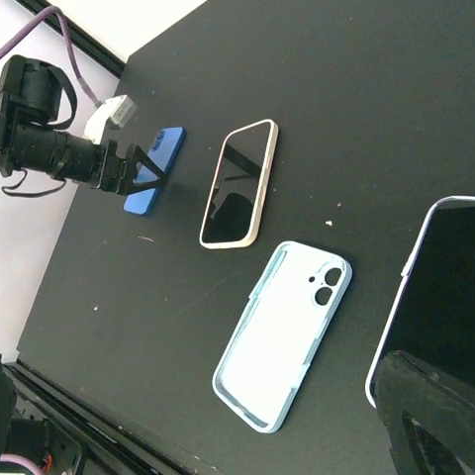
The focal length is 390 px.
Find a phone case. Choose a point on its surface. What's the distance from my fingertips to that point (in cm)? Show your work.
Where the fingertips would meet: at (194, 373), depth ~ 9.6 cm
Phone case: at (264, 363), depth ~ 32.6 cm
Forward = object depth - fingertip depth = 32.6 - 9.6 = 23.0 cm
Right of the fingertips ~ 6.6 cm
Down from the fingertips ~ 7.2 cm
Total distance = sqrt(forward**2 + right**2 + down**2) = sqrt(23.0**2 + 6.6**2 + 7.2**2) = 25.0 cm
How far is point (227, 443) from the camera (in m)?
0.327
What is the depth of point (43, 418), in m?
0.522
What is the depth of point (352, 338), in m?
0.284
